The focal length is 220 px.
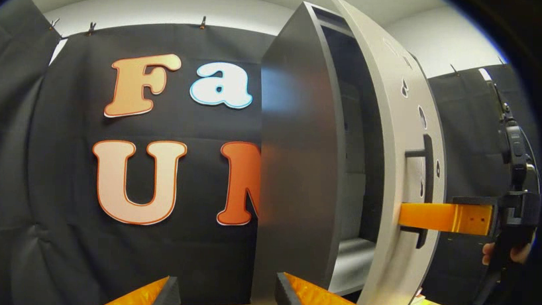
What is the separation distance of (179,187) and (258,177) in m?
0.253

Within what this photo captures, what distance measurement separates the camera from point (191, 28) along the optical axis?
30.07 inches

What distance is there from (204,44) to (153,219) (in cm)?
80.4

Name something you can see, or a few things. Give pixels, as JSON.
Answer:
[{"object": "cabinet door", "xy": [401, 160]}]

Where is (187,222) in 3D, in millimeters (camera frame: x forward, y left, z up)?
(579, 254, -243)

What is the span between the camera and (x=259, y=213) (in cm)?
55.3

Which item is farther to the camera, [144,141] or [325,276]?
[144,141]

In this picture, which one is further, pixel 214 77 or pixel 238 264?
pixel 214 77

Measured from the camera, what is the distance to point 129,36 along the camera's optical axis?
0.649m

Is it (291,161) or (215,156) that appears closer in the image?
(291,161)

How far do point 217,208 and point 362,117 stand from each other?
2.038 ft

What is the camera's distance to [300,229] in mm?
343

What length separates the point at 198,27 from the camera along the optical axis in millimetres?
775

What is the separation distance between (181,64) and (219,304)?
1.042 metres

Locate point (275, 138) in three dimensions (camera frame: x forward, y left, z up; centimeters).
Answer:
(50.2, -1.1, 3.7)

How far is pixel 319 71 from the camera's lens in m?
0.328

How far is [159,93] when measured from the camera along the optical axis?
646mm

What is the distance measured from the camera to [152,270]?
509 millimetres
